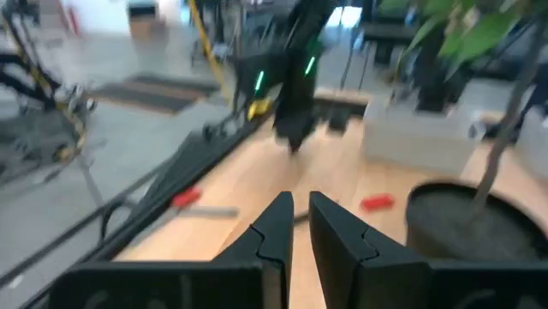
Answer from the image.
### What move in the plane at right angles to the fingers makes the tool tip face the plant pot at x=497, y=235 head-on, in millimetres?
208mm right / 109mm down.

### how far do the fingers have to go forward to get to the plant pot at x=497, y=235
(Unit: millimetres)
132mm.

